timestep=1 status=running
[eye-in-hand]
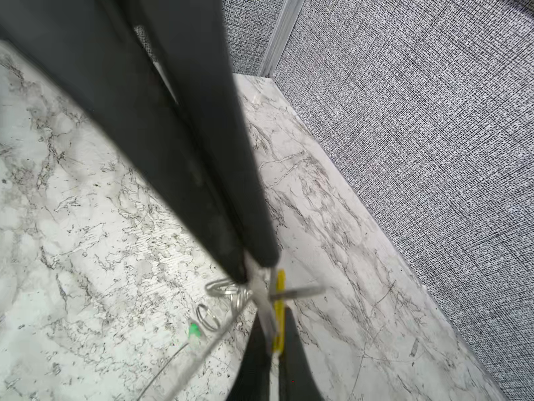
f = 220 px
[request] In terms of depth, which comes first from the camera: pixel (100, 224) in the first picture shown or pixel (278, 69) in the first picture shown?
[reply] pixel (100, 224) in the first picture shown
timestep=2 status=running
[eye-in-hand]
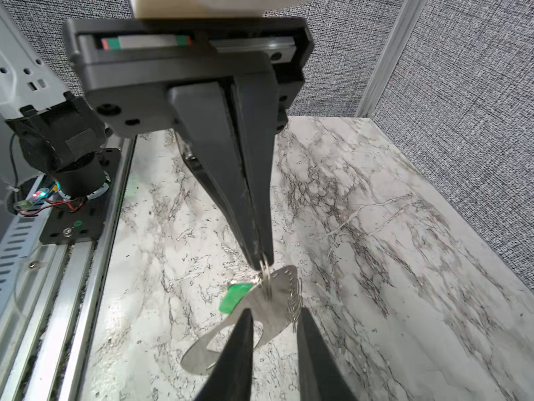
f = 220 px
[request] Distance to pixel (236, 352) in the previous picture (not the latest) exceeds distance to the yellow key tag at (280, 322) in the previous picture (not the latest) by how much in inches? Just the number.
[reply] 9.2
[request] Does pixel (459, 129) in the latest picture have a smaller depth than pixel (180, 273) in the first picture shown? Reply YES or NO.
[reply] NO
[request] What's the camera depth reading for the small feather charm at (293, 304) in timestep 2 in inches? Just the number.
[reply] 4.7
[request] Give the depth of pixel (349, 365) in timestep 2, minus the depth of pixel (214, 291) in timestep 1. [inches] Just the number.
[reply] -2.1
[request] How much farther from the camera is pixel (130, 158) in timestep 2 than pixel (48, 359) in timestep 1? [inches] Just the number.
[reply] 8.7
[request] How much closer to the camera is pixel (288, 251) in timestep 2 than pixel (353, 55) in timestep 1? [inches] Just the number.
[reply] 8.4
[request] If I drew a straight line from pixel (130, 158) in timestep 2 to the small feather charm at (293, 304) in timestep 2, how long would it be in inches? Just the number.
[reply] 18.6
